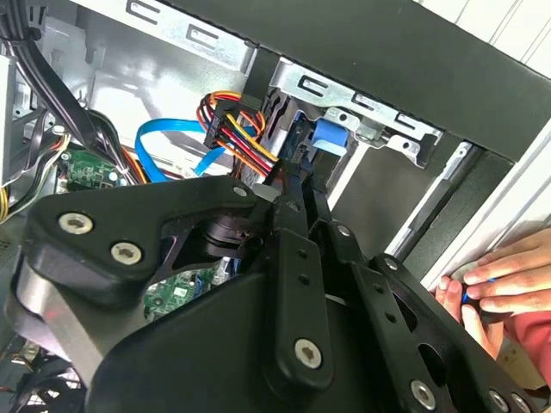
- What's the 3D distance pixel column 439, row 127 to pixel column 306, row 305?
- 116 mm
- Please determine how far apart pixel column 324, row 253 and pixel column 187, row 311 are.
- 60 mm
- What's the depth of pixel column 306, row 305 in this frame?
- 74 mm
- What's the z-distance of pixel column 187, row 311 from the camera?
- 68 mm
